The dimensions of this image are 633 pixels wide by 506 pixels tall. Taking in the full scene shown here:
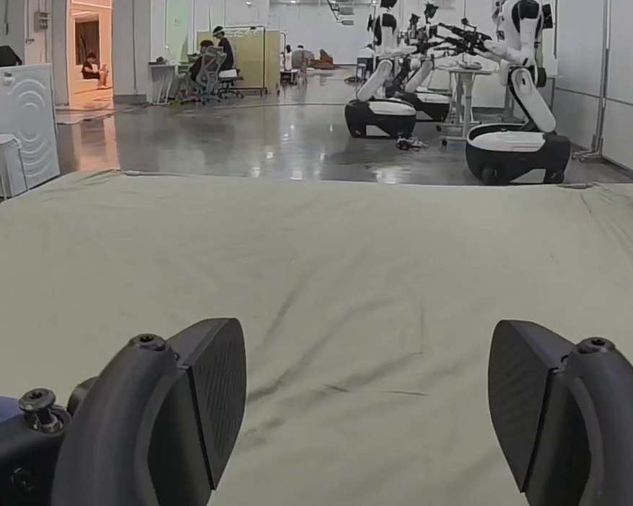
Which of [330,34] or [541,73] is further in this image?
[330,34]

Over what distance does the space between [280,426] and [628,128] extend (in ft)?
11.16

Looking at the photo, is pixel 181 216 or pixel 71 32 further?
pixel 71 32

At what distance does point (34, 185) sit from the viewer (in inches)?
97.12

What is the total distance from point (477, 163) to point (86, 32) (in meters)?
7.96

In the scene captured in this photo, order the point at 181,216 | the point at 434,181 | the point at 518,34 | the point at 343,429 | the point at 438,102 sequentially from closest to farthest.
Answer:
the point at 343,429
the point at 181,216
the point at 518,34
the point at 434,181
the point at 438,102

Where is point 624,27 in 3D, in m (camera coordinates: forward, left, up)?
(2.241, -2.445, 1.649)

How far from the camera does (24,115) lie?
7.296ft

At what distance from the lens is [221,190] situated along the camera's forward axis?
108.0 centimetres

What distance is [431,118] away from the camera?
192.04 inches

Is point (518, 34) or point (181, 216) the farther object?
point (518, 34)

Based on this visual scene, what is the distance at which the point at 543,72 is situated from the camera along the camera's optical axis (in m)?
2.33

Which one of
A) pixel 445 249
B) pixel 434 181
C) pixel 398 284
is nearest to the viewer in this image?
pixel 398 284

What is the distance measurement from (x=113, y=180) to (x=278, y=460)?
1.07 meters

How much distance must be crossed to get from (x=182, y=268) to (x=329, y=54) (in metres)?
7.90

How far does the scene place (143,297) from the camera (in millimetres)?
612

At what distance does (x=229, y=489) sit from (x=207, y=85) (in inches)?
288.40

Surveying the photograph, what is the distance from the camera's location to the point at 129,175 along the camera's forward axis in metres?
1.21

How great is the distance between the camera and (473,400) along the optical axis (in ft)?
1.38

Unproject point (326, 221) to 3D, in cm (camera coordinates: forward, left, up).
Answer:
(89.2, -2.2, 6.8)

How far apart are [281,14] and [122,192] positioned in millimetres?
7854

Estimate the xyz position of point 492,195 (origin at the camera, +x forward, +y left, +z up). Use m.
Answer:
(1.033, -0.475, 0.140)

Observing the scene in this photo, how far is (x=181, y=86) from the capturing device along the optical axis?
679.9 cm
